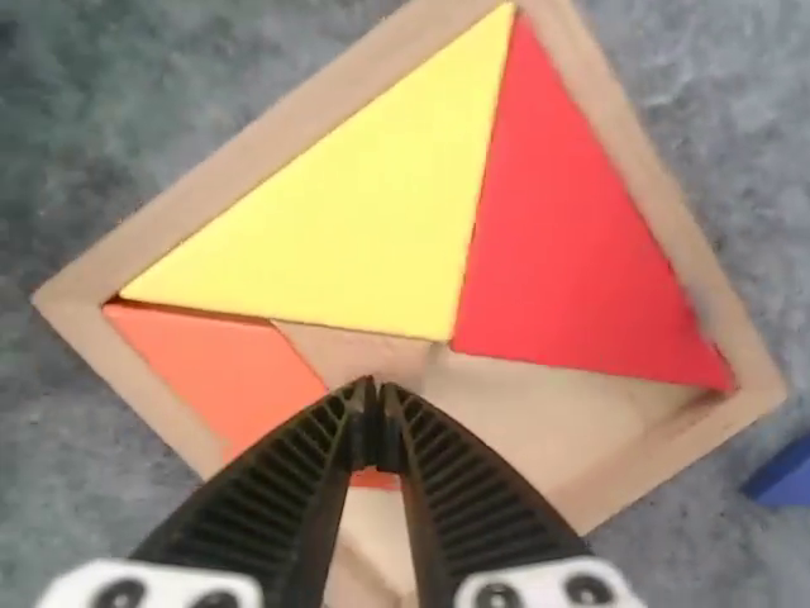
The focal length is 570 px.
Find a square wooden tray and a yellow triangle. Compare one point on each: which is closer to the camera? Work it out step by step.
Square wooden tray: at (605, 437), depth ≈ 15.1 cm
Yellow triangle: at (352, 240), depth ≈ 12.9 cm
Compare the depths: 12.9 < 15.1
Answer: yellow triangle
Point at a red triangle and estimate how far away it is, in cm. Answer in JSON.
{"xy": [572, 285], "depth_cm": 13.6}
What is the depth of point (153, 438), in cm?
13.9
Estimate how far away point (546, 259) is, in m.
0.134
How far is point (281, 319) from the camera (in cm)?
13.2
